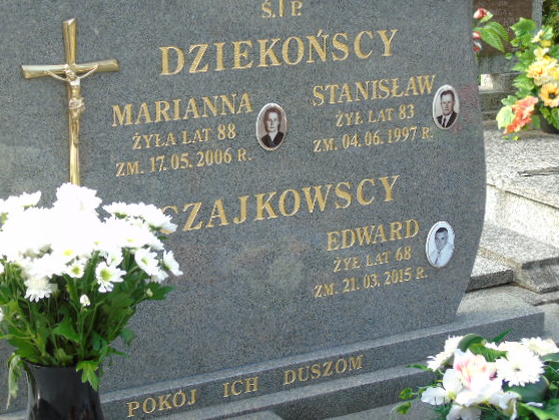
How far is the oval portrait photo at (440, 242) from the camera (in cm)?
315.0
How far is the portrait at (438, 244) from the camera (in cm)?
315.0
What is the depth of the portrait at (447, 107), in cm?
307.3
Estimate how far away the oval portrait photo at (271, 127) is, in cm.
285.8
